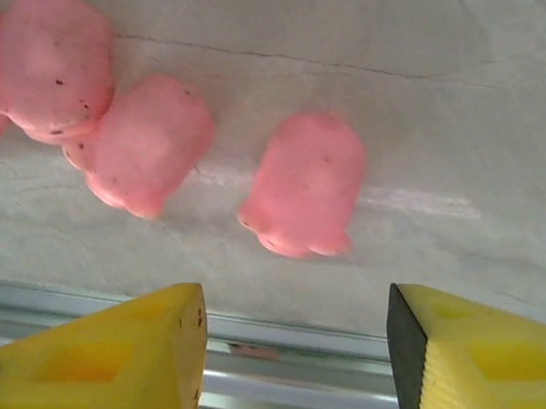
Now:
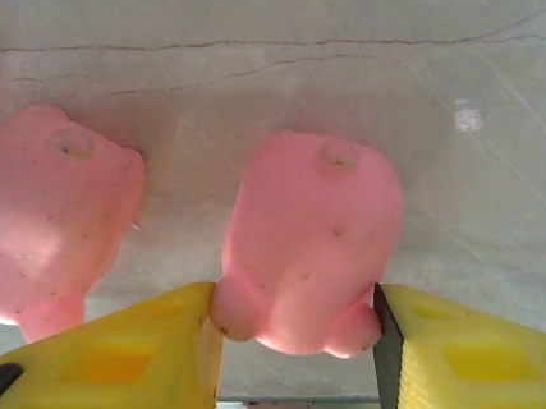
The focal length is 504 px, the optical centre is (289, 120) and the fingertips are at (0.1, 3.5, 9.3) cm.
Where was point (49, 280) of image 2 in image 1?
[152, 174]
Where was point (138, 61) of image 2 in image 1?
[225, 59]
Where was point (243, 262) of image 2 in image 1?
[271, 179]
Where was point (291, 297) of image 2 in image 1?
[295, 201]
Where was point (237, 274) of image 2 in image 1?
[261, 189]
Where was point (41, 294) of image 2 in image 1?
[144, 184]
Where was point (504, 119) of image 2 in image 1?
[439, 130]
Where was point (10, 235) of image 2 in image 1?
[139, 139]
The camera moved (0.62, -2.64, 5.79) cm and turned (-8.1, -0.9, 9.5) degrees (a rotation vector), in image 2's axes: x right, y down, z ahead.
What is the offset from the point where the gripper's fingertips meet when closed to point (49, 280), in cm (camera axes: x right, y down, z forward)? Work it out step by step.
Same point in image 1: (152, 174)
Lens distortion: small
With the camera's turn undone = (152, 174) rotated by (8.1, 0.9, -9.5) degrees = (166, 124)
Disparity in y = 124 - 280 = -156 px
Pixels from centre = 124 - 120 = 4 px
Depth = (focal length · move down - pixels from centre · move ahead) / disparity = (504 · (-2.64) - 4 · 5.79) / (-156) = (-1330.56 - 23.16) / (-156) = -1353.72 / (-156) = 8.7 cm
Right of the camera = (x - centre x) · depth / focal length = (49 - 289) · 8.7 / 504 = -4.1 cm
Down from the camera = (y - centre y) · depth / focal length = (280 - 120) · 8.7 / 504 = 2.8 cm
From the fingertips = (right, down, depth) - fingertips = (-4.1, 2.8, 8.7) - (0.1, 3.5, 9.3) = (-4.2, -0.7, -0.6) cm
Between the fingers? maybe
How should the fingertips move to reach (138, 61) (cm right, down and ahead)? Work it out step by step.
Same point in image 1: (225, 59)
Lens distortion: small
With the camera's turn undone = (225, 59) rotated by (8.1, 0.9, -9.5) degrees = (216, -3)
Disparity in x = 216 - 138 = 78 px
Pixels from centre = 216 - 289 = -73 px
Depth = (focal length · move right - pixels from centre · move ahead) / disparity = (504 · 0.62 - (-73) · 5.79) / 78 = (312.48 - (-422.67)) / 78 = 735.15 / 78 = 9.4 cm
Right of the camera = (x - centre x) · depth / focal length = (138 - 289) · 9.4 / 504 = -2.8 cm
Down from the camera = (y - centre y) · depth / focal length = (61 - 120) · 9.4 / 504 = -1.1 cm
From the fingertips = (right, down, depth) - fingertips = (-2.8, -1.1, 9.4) - (0.1, 3.5, 9.3) = (-2.9, -4.6, 0.1) cm
Between the fingers? no
